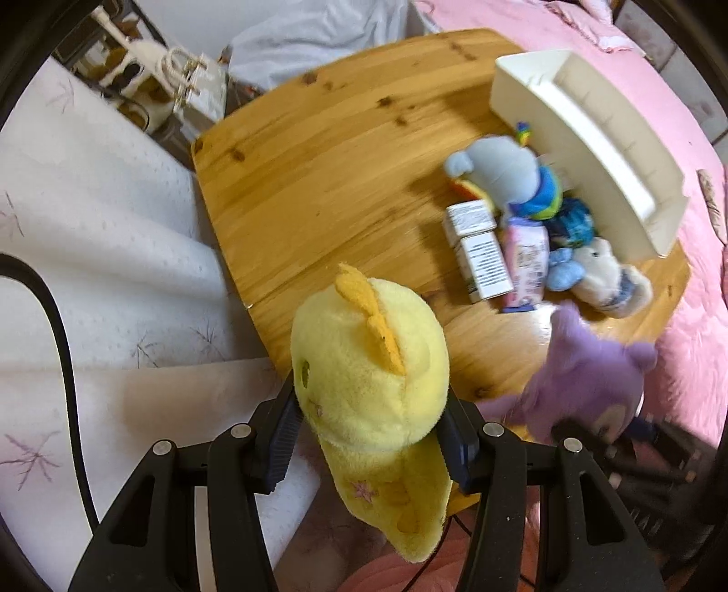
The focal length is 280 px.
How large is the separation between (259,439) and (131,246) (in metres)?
0.304

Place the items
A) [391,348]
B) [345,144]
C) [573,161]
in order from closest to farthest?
[391,348], [573,161], [345,144]

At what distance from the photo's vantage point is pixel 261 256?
0.305 meters

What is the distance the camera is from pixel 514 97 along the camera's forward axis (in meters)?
0.230

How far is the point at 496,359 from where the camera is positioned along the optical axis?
277mm

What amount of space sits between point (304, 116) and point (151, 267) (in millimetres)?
295

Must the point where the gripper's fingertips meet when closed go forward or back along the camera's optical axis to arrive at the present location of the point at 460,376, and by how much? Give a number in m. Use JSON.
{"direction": "forward", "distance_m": 0.147}

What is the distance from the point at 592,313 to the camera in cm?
27.1

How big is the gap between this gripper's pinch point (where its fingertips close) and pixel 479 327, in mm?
196

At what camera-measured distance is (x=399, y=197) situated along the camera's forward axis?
305 mm

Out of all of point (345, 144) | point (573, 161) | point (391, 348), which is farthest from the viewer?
point (345, 144)

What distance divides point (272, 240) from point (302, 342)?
25.0 centimetres

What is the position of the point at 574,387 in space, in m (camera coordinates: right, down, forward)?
(0.107, 0.042, 0.108)

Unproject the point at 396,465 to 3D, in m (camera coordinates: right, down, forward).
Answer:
(0.012, 0.059, 0.090)

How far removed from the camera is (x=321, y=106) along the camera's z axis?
0.331m

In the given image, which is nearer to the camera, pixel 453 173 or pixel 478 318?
pixel 453 173

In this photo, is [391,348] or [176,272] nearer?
[391,348]

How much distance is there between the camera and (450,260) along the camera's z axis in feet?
0.961

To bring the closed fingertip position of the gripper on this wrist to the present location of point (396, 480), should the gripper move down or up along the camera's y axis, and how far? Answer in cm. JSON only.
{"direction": "down", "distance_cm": 3.3}

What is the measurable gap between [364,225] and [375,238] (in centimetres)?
2.0

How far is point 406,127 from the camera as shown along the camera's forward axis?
318 mm

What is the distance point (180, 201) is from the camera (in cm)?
40.6

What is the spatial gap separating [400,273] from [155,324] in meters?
0.350

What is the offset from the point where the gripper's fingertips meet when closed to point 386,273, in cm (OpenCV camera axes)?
(2.3, -6.8, 16.4)

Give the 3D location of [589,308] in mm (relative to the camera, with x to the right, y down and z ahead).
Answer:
(287, 6, 271)

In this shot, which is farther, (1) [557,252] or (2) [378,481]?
(1) [557,252]

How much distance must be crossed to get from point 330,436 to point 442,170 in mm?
322
